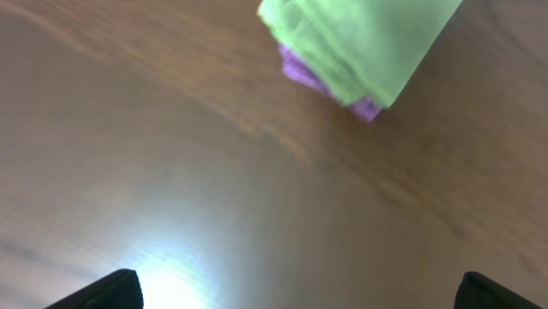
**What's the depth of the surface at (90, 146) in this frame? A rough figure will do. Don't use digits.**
three hundred thirty-nine millimetres

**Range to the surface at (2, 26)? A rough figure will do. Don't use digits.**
three hundred forty-five millimetres

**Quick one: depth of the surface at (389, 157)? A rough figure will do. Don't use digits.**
three hundred forty-eight millimetres

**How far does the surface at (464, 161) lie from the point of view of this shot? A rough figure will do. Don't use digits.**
three hundred fifty millimetres

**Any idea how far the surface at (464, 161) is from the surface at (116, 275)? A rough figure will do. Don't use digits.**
three hundred fifty-seven millimetres

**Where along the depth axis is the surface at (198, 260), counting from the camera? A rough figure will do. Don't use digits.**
three hundred thirty-four millimetres

